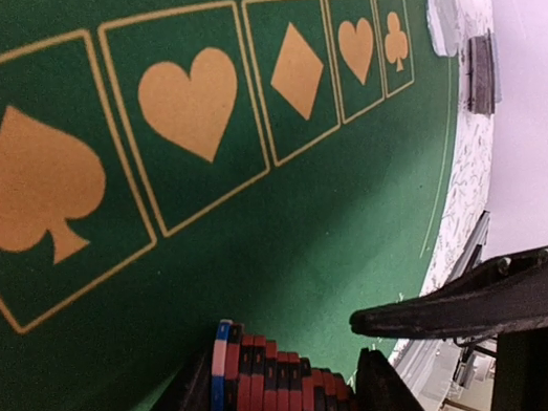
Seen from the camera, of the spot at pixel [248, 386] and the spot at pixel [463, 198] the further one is the spot at pixel [463, 198].
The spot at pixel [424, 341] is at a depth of 14 inches.
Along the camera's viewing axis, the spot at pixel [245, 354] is 4 inches out.
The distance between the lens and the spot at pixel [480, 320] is 3 inches.
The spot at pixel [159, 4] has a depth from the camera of 3 inches.
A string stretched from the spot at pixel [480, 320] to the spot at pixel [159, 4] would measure 4 inches.
